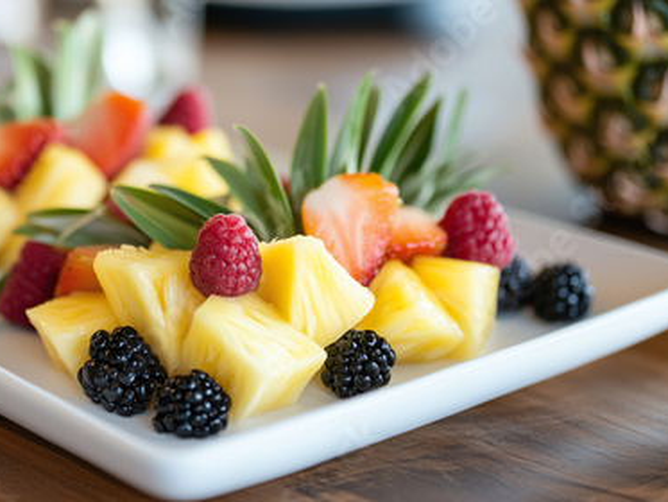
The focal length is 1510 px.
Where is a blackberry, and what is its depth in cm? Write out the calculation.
Pixel: (120, 372)
Opposite edges: (104, 330), (137, 413)
Span in the image = √((137 - 104)² + (413 - 330)²) = 89 px
True span ≈ 2.4 cm
Distance from the camera = focal length × true span / span in the image = 1510 × 2.4 / 89 = 40.7 cm
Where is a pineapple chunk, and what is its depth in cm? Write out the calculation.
Pixel: (251, 354)
Opposite edges: (194, 316), (303, 388)
Span in the image = √((303 - 194)² + (388 - 316)²) = 131 px
True span ≈ 3.6 cm
Distance from the camera = focal length × true span / span in the image = 1510 × 3.6 / 131 = 41.5 cm
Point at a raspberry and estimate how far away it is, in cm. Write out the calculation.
Pixel: (226, 257)
Opposite edges: (224, 294), (228, 216)
Span in the image = √((228 - 224)² + (294 - 216)²) = 78 px
True span ≈ 2.2 cm
Distance from the camera = focal length × true span / span in the image = 1510 × 2.2 / 78 = 42.6 cm
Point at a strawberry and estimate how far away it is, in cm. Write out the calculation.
Pixel: (353, 221)
Opposite edges: (341, 174), (368, 284)
Span in the image = √((368 - 341)² + (284 - 174)²) = 113 px
True span ≈ 3.4 cm
Distance from the camera = focal length × true span / span in the image = 1510 × 3.4 / 113 = 45.4 cm
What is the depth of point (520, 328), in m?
0.483
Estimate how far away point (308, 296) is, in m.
0.425
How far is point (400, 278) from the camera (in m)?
0.449
